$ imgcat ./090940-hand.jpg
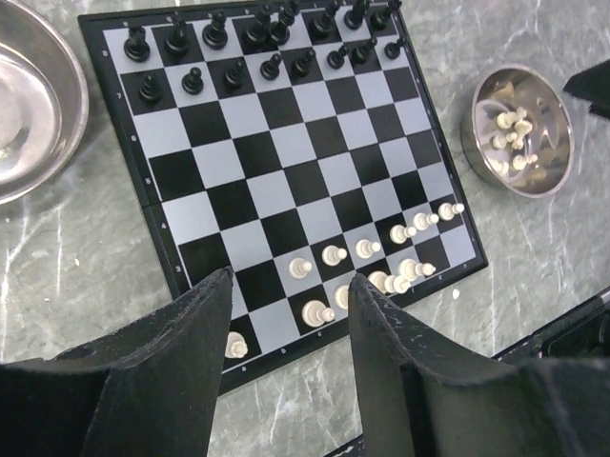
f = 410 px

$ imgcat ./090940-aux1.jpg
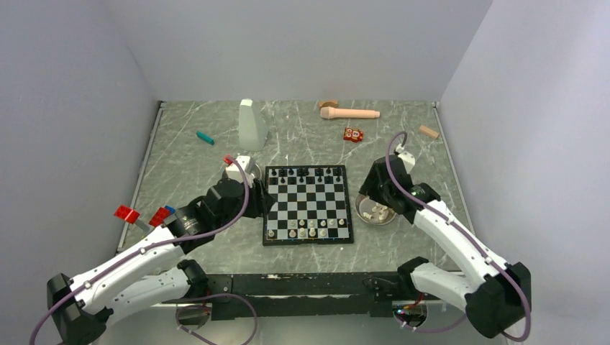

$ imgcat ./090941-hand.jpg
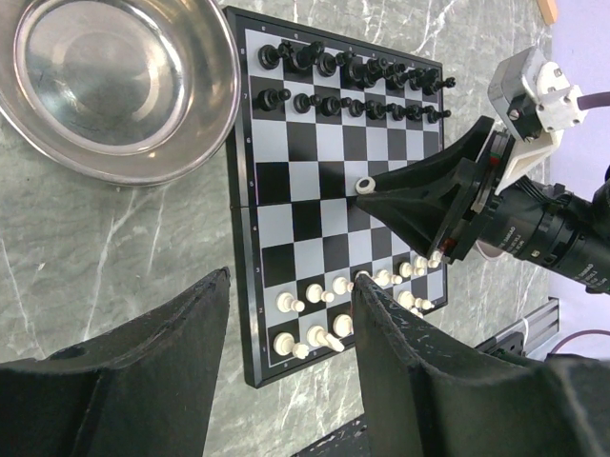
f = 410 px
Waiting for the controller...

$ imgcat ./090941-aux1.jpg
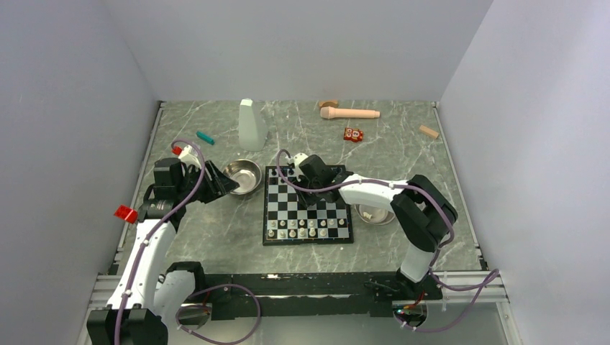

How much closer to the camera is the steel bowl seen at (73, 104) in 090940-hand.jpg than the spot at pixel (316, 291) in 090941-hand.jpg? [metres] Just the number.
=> 0.082
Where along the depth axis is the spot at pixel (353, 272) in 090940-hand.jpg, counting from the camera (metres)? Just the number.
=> 0.338
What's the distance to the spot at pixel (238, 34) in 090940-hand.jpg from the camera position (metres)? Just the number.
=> 0.328
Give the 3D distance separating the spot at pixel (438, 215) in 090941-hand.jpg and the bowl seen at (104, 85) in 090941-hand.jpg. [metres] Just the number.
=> 0.250
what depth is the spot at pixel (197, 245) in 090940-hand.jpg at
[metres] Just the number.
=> 0.295
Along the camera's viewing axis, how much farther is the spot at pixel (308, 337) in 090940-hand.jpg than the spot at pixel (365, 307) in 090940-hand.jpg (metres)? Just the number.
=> 0.209
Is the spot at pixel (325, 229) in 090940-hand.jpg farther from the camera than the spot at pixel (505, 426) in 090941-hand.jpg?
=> Yes
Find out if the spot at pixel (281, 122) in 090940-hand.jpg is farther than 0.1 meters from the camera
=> Yes
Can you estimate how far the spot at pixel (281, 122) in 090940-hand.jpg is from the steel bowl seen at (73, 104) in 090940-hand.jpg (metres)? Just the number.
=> 0.147
